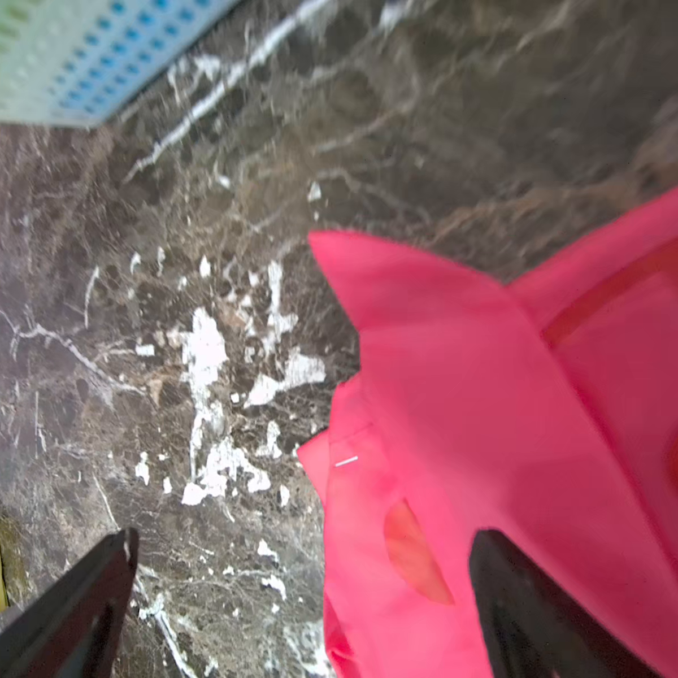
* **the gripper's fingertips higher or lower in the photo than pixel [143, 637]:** higher
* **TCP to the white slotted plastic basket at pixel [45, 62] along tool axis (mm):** 135
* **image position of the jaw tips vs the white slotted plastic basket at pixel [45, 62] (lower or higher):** lower
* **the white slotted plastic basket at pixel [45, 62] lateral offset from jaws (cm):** left: 11.0
